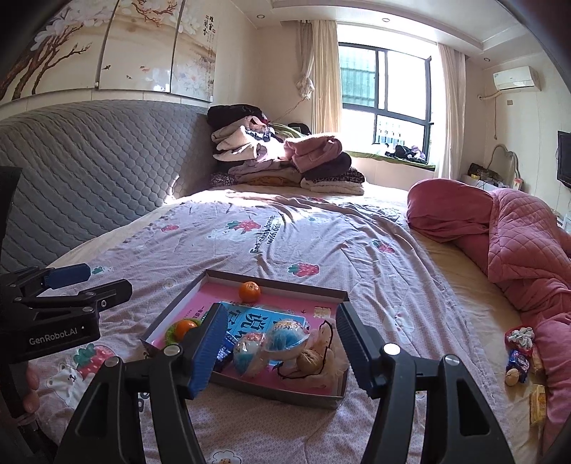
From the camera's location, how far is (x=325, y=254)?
0.577 metres

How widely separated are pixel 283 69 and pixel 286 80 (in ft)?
0.571

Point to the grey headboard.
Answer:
(89,161)

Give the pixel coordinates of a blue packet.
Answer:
(519, 362)

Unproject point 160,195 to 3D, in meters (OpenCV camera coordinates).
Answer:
(-0.623, -0.274, 0.963)

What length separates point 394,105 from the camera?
8.431 feet

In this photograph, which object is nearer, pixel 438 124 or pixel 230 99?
pixel 230 99

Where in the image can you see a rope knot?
[521, 337]

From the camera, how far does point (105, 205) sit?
0.652 metres

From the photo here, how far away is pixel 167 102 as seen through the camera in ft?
3.326

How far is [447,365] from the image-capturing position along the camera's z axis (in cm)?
5.9

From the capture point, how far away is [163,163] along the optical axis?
0.957m

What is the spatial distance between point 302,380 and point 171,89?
1711 mm

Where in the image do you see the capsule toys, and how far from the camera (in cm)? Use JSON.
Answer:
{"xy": [282, 339], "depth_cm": 23.7}

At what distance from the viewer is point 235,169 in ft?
4.431

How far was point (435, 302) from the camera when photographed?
377 mm

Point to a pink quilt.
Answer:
(518, 250)

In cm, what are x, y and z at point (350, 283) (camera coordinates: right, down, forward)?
(15.1, 7.4, 46.9)

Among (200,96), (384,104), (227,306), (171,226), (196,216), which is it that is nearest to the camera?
(227,306)

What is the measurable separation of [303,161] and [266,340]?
1141 millimetres

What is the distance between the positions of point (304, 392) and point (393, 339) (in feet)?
0.590

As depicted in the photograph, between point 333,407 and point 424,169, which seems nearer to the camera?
point 333,407
